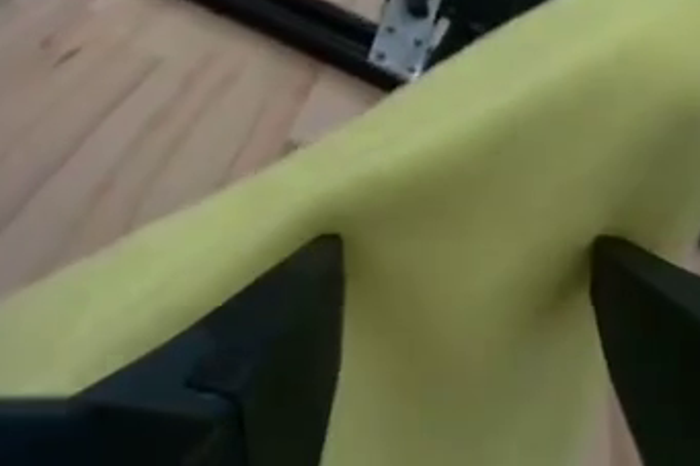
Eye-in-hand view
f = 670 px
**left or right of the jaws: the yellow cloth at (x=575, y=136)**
right

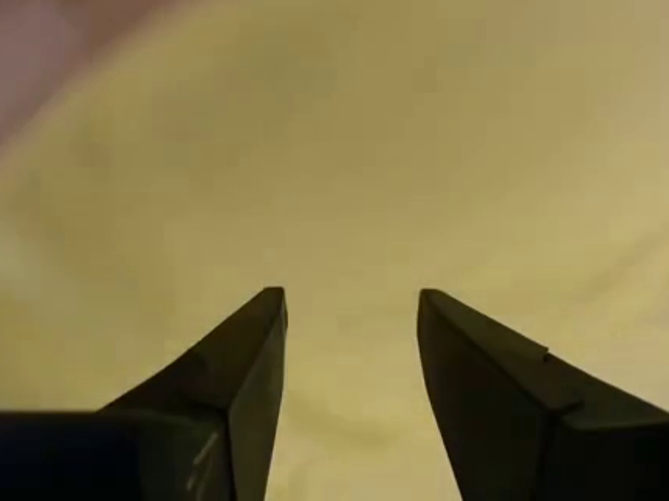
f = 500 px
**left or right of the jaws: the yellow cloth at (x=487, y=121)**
right

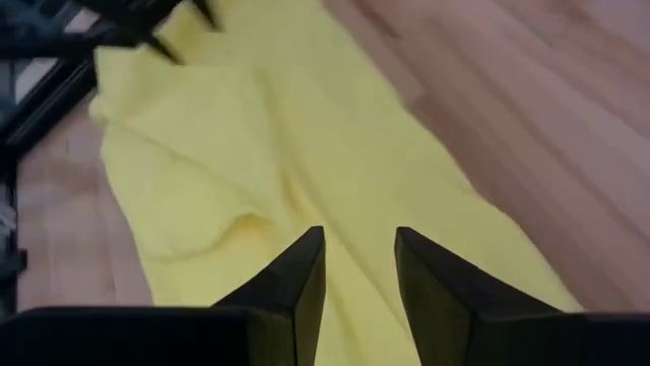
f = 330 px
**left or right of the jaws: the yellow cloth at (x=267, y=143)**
left

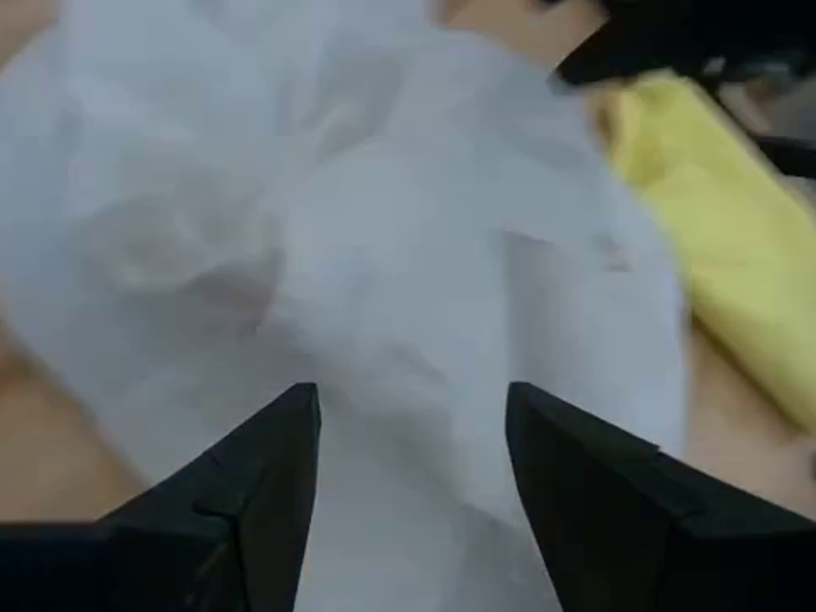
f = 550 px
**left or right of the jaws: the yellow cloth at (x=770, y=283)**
right

